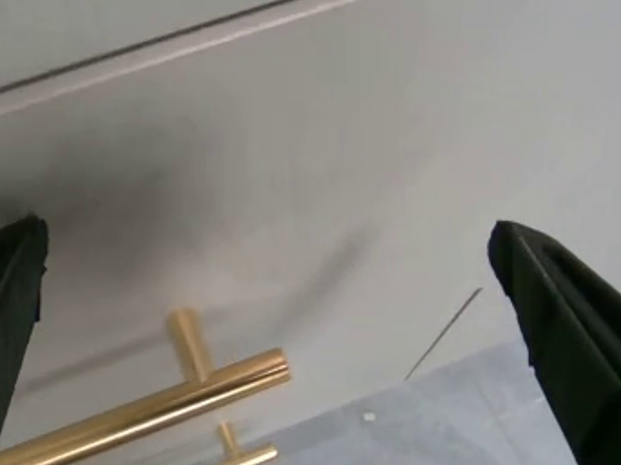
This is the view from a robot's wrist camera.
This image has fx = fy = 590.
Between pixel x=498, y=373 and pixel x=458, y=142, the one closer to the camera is pixel x=458, y=142.
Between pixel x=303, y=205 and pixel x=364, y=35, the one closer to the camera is pixel x=364, y=35.
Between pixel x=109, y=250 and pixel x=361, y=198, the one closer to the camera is pixel x=109, y=250.
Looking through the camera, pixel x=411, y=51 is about 0.165m away.
